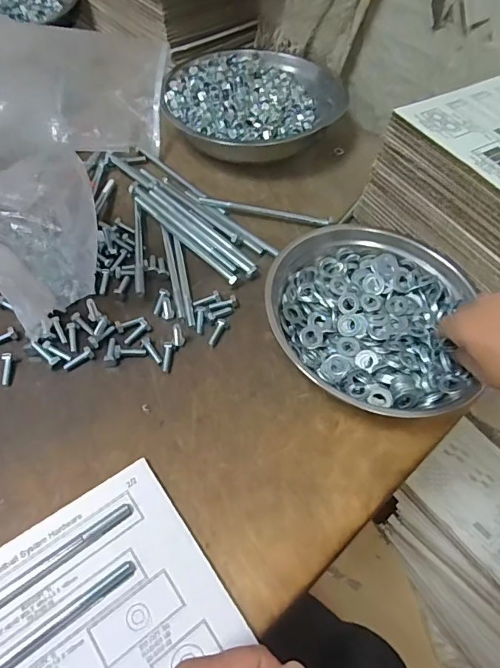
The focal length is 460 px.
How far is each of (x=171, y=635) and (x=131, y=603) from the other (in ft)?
0.123

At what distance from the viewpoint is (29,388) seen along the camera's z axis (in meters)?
0.439

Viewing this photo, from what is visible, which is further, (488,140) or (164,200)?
(164,200)

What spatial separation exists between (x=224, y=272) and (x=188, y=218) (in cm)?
9.1

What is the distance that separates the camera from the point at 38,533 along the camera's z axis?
1.197 feet

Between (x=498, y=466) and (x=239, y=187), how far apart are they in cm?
71.2

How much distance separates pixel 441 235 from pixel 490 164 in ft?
0.273

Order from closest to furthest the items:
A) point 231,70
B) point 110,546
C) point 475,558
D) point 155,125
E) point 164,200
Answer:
1. point 110,546
2. point 164,200
3. point 155,125
4. point 231,70
5. point 475,558

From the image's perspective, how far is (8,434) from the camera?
1.372 ft

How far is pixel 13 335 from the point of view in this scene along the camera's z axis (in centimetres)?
46.0

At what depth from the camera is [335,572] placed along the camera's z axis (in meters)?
1.063

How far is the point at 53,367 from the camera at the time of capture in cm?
44.5

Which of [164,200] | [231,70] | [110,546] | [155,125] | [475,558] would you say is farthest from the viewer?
[475,558]

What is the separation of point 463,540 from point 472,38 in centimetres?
77.8

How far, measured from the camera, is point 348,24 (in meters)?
0.652

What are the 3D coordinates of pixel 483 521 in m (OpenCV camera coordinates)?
(0.419, 0.337, 0.825)

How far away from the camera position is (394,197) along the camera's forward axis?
0.527m

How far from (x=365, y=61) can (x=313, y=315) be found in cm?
45.1

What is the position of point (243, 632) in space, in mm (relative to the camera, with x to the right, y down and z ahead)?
(-5, 216, 333)

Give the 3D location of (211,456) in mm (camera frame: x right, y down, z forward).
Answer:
(-34, 110, 414)

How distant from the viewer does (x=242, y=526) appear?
384 millimetres

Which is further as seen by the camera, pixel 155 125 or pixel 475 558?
pixel 475 558
